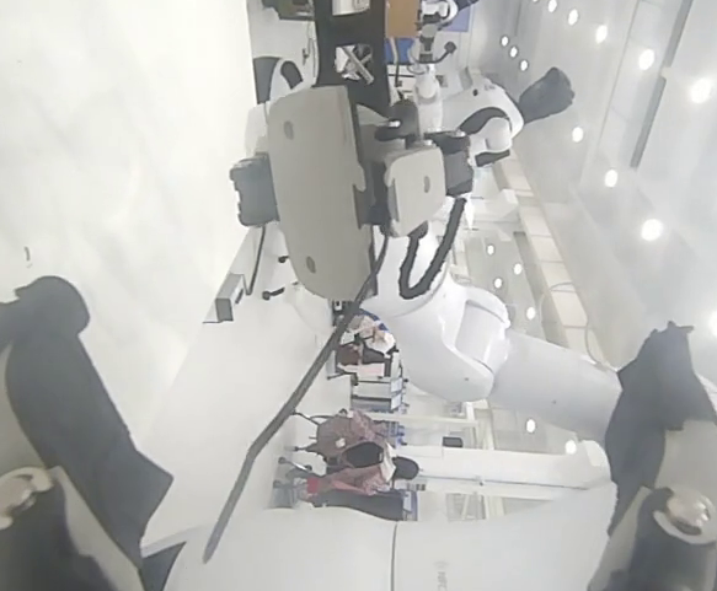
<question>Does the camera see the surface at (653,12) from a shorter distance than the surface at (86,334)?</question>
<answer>No</answer>
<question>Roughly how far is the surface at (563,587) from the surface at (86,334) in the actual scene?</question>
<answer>0.40 m</answer>
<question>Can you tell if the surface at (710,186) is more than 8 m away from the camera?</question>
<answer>No</answer>
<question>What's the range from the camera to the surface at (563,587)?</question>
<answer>0.42 m</answer>
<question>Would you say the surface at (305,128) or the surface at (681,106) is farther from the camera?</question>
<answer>The surface at (681,106)</answer>
